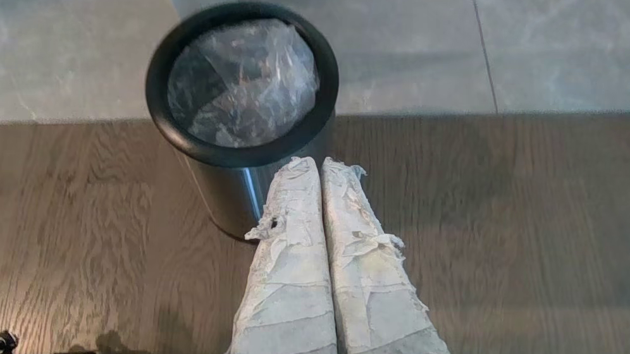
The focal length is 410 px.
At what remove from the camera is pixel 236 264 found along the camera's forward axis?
2.267ft

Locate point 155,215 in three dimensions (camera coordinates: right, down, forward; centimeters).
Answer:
(-29.1, 7.0, 71.8)

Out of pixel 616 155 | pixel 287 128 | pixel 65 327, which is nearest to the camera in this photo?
pixel 287 128

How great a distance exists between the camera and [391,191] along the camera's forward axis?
0.756 metres

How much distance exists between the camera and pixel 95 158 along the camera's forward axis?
75.6 centimetres

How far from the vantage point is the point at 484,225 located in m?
0.740

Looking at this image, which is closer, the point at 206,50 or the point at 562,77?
the point at 206,50

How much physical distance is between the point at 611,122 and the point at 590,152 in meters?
0.084

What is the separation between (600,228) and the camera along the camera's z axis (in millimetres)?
753

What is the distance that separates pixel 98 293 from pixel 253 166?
1.495ft

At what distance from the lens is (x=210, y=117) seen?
43.9 cm

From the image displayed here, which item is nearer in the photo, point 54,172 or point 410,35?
point 54,172

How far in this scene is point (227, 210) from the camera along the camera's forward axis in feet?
1.827

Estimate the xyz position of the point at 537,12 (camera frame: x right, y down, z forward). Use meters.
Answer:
(0.479, -0.355, 0.936)

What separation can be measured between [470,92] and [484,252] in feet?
1.064

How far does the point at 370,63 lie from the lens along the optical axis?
86.7 cm

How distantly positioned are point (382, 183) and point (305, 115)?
0.387 meters

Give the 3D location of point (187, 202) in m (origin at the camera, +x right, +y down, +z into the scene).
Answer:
(-0.235, 0.047, 0.730)

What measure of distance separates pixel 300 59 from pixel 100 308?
551 mm

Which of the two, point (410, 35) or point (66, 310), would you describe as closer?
point (66, 310)

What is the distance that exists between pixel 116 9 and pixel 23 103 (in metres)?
0.289

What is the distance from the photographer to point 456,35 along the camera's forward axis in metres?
0.902

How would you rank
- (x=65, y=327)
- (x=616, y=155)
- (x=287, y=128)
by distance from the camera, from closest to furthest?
(x=287, y=128)
(x=65, y=327)
(x=616, y=155)
